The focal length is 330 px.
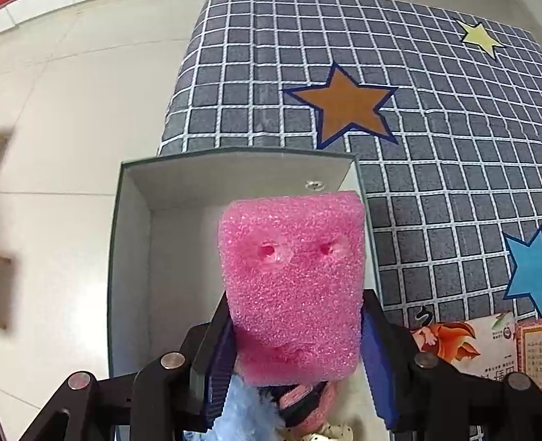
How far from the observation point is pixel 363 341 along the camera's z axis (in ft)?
0.324

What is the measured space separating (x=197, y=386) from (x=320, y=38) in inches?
19.73

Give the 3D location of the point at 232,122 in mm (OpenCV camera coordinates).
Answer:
(-48, -118, 379)

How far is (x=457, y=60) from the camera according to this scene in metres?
0.438

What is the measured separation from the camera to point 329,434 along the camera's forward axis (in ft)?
0.746

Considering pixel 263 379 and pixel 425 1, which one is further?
pixel 425 1

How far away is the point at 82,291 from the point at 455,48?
3.631 feet

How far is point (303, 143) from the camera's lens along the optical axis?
1.232ft

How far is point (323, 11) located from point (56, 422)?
59.8 centimetres

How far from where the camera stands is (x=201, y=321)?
29.8 centimetres

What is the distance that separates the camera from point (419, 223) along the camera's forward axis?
0.340 m

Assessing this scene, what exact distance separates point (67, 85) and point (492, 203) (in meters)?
1.536

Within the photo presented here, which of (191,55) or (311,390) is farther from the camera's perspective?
(191,55)

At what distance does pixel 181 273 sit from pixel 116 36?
56.83 inches

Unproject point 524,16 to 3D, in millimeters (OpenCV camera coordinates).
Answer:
(1773, -1479, 1425)

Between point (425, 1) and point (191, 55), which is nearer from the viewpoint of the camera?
point (191, 55)

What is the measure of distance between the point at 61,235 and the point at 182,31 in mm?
966

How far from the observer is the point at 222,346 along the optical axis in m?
0.086

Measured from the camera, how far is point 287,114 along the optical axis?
388mm

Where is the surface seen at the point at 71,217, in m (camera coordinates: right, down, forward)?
(-0.663, -0.009, 0.927)

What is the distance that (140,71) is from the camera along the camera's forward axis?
1.134 metres

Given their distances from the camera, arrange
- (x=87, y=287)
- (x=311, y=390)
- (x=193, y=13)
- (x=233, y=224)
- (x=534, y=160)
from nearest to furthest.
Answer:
(x=233, y=224), (x=311, y=390), (x=534, y=160), (x=87, y=287), (x=193, y=13)

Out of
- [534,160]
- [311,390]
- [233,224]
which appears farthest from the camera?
[534,160]
